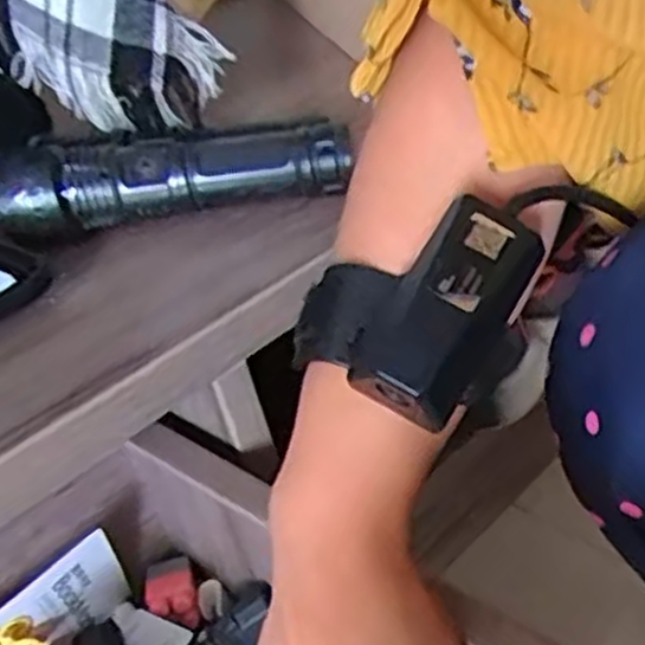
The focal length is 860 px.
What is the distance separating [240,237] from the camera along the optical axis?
44.9cm

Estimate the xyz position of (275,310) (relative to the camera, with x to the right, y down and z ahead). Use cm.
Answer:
(-1.9, -0.3, 40.3)

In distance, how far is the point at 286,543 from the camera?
0.958 ft

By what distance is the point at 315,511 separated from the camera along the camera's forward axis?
0.935ft

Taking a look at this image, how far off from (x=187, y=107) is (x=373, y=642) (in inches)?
12.75

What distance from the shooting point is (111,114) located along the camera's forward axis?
489 millimetres

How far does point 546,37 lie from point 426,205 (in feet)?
0.218

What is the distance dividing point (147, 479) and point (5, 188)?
5.87 inches

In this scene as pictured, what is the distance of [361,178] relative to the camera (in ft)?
1.073

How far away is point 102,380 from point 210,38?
213 mm

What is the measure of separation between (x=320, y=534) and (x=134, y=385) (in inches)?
4.46

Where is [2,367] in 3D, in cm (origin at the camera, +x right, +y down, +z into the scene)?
(-12.6, 2.2, 38.3)

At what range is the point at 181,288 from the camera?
0.420 meters

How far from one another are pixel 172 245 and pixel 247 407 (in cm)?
8.7

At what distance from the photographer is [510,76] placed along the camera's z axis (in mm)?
294

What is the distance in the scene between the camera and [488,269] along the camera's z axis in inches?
10.34

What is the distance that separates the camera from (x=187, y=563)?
1.569 ft

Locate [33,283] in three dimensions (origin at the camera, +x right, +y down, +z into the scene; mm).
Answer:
(-119, -13, 408)

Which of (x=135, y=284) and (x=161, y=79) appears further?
(x=161, y=79)
